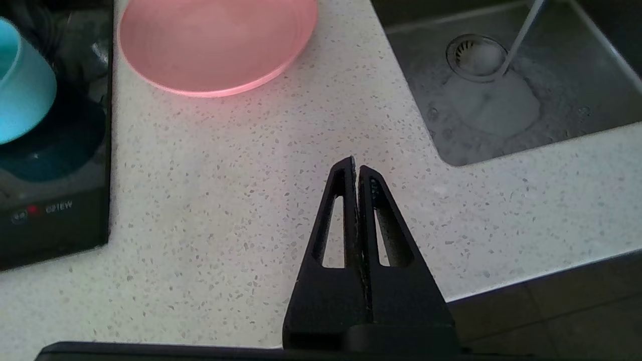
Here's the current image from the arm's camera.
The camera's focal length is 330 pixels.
**i need the depth for pixel (546,158)
Answer in cm. Reply in plain English.**
Approximately 27.9 cm.

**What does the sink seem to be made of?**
Stainless steel

**How far is the black cooktop near (55,220) from me, looking through this camera? Answer in cm. Reply in plain English.**
27.4 cm or so.

**what is distance of pixel (616,62) to the camera
Answer in cm. Reply in plain English.**
It's roughly 57.2 cm from the lens.

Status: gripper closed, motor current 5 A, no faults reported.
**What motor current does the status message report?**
The reported motor current is 5 A.

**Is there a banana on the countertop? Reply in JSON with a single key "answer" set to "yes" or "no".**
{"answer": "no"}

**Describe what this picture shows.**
A black gripper is held over a speckled white counter with a pink dish on it, between a black cooktop holding a light blue container and a sink with running water.

**Looking at this photo, what's the depth of pixel (474,225)? Answer in cm. Reply in plain English.**
It's about 26.0 cm away.

